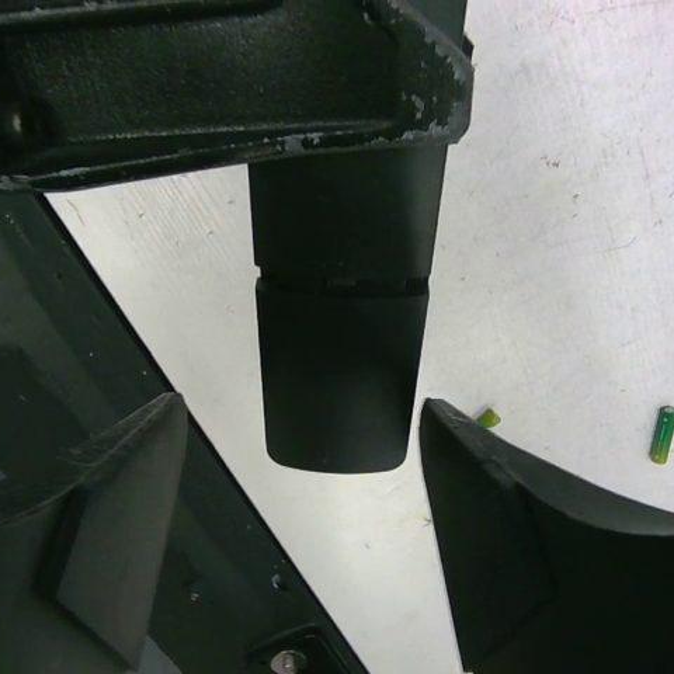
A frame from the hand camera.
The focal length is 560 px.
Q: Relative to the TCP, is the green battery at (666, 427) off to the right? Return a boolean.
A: True
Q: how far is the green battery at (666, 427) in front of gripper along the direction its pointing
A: 115 mm
